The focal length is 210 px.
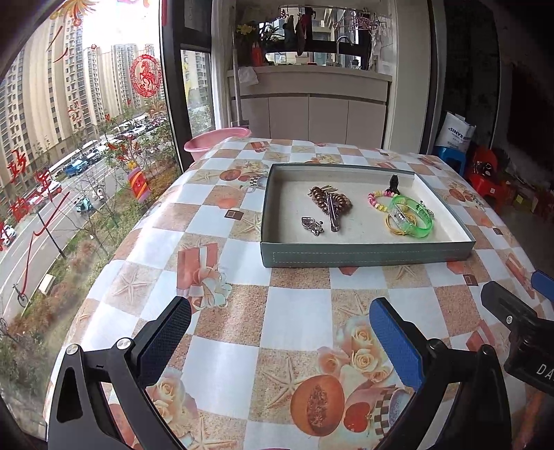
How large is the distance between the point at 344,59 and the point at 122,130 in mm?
1963

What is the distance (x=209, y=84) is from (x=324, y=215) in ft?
5.22

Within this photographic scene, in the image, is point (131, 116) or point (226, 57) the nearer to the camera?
point (131, 116)

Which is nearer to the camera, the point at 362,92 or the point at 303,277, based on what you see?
the point at 303,277

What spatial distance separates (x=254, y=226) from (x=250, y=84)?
1416mm

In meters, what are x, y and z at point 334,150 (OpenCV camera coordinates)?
(0.147, -0.230, 0.525)

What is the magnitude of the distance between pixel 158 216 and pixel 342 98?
4.826ft

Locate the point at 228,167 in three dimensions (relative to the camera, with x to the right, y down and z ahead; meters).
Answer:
(-0.107, -0.147, 0.428)

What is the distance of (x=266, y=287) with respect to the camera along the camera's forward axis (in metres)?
0.21

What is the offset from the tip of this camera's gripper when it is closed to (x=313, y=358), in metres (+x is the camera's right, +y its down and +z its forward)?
(0.028, 0.066, 0.025)

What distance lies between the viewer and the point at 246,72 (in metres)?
1.15

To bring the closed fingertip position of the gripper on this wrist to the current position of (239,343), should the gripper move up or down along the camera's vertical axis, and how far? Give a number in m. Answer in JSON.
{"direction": "down", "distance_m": 0.058}

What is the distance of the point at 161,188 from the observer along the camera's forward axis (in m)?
1.03

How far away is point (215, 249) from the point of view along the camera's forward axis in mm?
252

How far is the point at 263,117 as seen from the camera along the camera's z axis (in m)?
1.41

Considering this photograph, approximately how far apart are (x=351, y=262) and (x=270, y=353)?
0.416 feet

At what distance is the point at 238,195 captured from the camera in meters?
0.35

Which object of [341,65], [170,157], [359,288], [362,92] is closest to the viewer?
[359,288]

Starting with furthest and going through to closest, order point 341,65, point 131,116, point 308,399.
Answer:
point 341,65 > point 131,116 > point 308,399

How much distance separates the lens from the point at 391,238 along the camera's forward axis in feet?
0.84

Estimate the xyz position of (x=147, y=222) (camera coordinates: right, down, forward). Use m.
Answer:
(-0.204, -0.022, 0.286)

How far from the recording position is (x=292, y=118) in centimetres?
139.3

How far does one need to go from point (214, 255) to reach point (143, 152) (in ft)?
3.10

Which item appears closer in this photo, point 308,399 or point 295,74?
point 308,399

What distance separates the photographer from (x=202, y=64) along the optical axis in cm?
110.2

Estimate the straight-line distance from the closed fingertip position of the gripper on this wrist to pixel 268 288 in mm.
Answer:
85

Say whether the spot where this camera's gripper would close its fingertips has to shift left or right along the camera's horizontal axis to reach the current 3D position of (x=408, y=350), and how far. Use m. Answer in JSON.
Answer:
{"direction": "right", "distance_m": 0.050}
